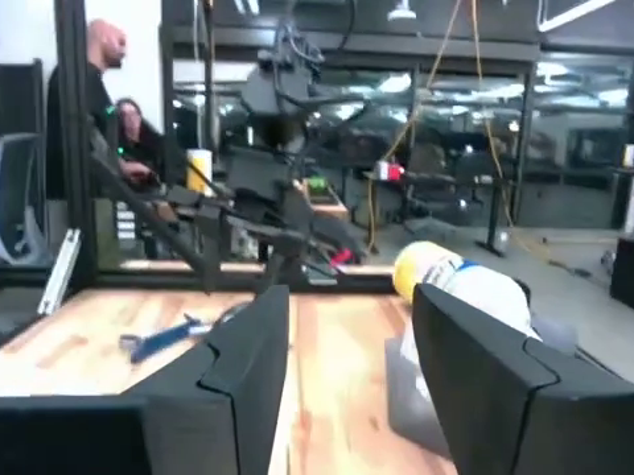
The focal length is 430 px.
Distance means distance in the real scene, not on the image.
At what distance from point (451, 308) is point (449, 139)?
4.900 m

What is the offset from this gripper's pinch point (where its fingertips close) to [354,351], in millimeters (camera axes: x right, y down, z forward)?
(39, 133, 460)

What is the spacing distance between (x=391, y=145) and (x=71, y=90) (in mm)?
4234

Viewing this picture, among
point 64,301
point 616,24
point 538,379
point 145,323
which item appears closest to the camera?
point 538,379

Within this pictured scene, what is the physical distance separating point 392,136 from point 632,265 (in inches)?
97.85

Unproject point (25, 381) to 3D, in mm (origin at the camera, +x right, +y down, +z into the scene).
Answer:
(-317, 157, 466)

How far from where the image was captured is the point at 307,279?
2.633 ft

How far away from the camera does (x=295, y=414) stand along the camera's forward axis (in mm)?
430

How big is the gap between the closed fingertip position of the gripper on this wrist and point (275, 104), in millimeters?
326

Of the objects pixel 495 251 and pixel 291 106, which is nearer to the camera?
pixel 291 106

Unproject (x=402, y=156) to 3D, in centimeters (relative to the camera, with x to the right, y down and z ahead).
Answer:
(92.9, -88.8, 468.8)

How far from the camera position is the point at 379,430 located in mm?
412

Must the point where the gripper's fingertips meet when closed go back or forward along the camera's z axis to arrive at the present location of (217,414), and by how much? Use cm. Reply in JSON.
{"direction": "back", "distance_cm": 5.6}

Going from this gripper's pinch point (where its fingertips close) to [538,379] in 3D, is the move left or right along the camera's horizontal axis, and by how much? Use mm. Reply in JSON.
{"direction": "right", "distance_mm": 20}

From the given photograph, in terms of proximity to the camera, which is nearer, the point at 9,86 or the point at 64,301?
the point at 64,301

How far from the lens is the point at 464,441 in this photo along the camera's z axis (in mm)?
80

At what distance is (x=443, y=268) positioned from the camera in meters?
0.618

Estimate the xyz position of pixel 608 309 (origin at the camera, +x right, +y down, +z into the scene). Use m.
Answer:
(2.238, 0.552, 3.274)

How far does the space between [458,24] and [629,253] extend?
9.009 ft

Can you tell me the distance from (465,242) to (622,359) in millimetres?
2975

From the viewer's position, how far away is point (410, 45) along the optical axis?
4443 mm

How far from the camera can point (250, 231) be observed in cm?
44.2

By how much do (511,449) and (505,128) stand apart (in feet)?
16.877

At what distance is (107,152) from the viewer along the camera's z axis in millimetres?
727

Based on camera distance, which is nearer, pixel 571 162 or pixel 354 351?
pixel 354 351

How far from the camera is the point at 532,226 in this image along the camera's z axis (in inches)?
198.15

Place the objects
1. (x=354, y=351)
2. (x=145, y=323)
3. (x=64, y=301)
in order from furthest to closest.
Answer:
(x=64, y=301)
(x=145, y=323)
(x=354, y=351)
